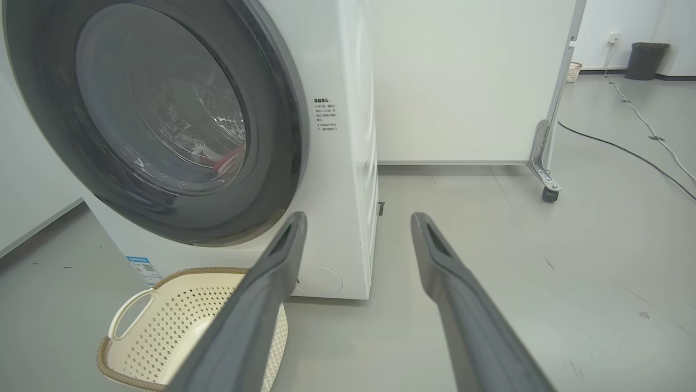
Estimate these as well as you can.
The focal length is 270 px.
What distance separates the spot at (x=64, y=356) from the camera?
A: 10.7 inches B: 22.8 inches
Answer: B
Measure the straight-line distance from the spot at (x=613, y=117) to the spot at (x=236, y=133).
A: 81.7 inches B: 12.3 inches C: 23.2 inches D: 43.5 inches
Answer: A
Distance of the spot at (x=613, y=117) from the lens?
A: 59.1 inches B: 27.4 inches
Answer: A
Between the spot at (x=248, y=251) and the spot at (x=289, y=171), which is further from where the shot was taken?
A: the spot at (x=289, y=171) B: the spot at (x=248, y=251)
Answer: B
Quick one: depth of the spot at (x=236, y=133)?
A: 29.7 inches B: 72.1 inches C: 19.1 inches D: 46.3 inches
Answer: C
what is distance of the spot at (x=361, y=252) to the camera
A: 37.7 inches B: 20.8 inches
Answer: B
